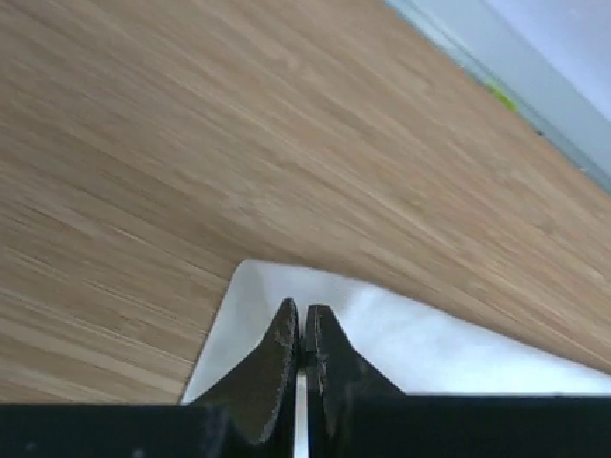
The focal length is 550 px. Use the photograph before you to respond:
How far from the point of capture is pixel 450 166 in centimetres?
20.9

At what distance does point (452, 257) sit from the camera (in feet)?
0.698

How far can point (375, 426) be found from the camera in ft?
0.120

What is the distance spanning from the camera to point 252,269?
0.178 metres

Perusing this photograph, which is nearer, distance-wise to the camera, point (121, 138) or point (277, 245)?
point (121, 138)

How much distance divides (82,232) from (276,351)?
0.078 metres

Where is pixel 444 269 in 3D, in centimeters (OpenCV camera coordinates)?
(5.4, 1.5, 21.1)

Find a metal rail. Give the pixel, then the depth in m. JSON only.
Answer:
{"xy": [544, 89], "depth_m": 0.240}

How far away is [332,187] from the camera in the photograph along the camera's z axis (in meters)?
0.189

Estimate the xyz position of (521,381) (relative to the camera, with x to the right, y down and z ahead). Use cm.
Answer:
(9.1, 6.4, 22.7)

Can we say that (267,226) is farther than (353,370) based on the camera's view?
Yes

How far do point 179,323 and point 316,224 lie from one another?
55 millimetres

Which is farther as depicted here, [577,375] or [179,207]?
[577,375]

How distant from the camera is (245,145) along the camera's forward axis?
175 millimetres

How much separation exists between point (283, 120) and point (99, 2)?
6.2 centimetres

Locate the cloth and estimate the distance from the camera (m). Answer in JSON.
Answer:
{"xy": [458, 356], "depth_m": 0.210}

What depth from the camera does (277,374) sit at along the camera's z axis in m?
0.095

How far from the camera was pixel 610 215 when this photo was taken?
0.251 m

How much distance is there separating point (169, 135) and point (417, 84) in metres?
0.092
